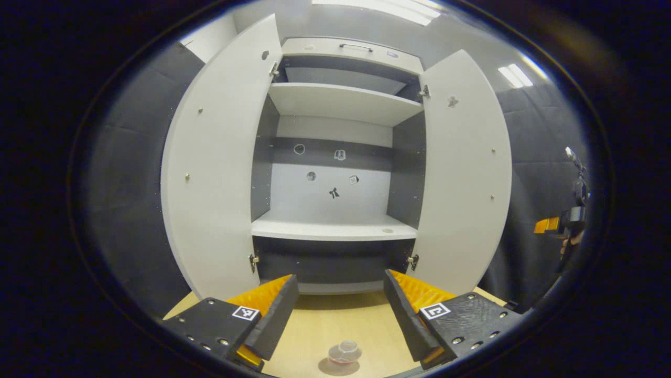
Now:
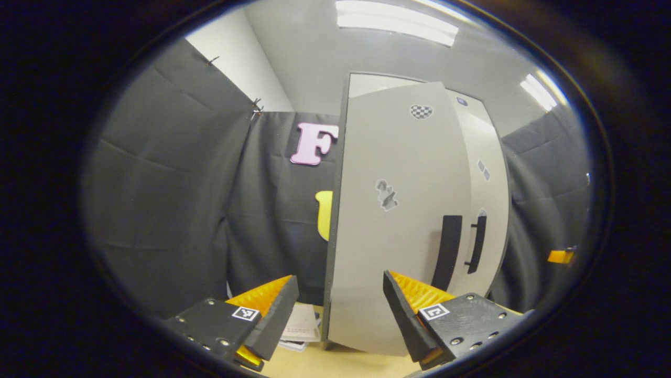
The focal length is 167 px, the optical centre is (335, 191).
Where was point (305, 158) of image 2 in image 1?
hidden
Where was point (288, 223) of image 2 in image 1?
hidden
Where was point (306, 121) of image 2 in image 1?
hidden
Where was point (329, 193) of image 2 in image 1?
hidden
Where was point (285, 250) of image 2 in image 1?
hidden
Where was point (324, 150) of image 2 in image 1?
hidden
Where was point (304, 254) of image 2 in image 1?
hidden
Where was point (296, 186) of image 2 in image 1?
hidden
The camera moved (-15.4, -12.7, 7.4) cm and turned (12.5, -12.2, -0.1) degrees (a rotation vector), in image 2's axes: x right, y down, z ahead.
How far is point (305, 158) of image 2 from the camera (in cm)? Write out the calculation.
Match in image 1: hidden, so can't triangulate
Depth ≈ 96.6 cm
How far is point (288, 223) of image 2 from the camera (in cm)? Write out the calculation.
Match in image 1: hidden, so can't triangulate
Depth ≈ 84.7 cm
